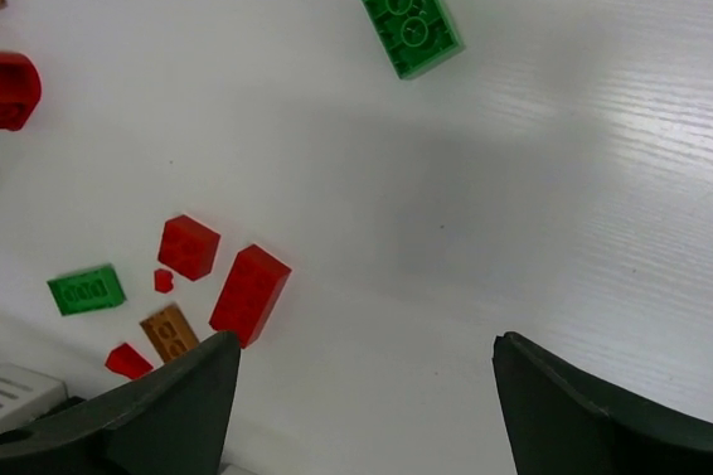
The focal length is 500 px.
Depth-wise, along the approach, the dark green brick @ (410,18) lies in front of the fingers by 159 mm.
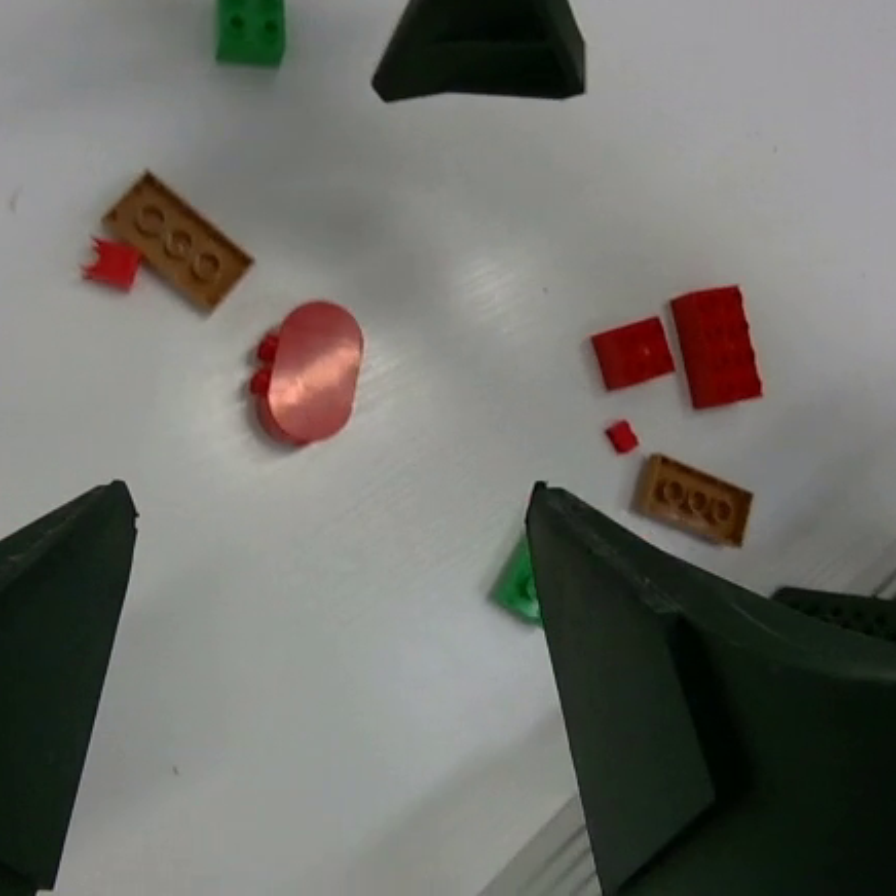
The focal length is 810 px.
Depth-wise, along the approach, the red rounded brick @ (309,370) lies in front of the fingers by 156 mm.
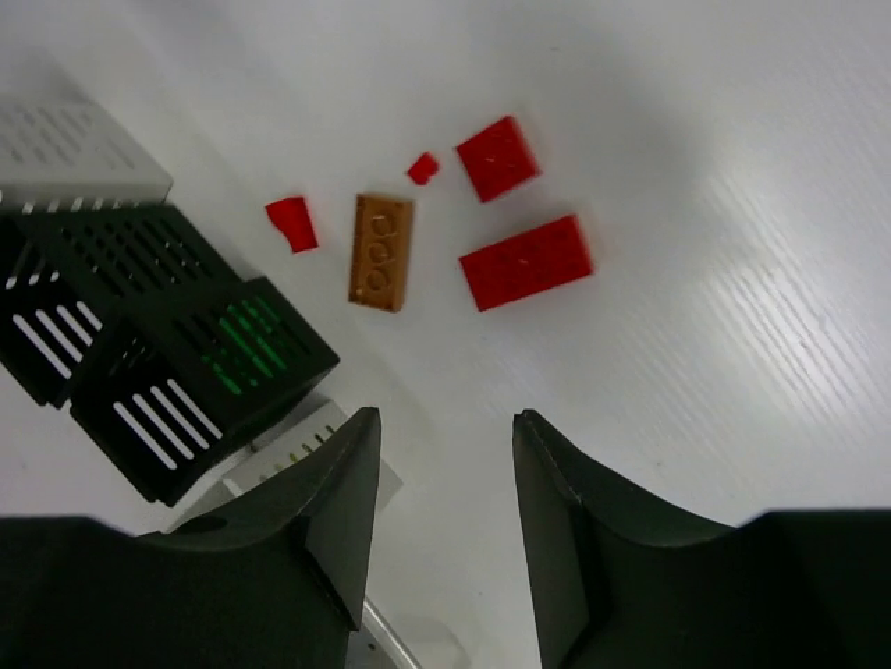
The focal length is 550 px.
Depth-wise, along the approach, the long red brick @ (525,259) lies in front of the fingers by 131 mm.
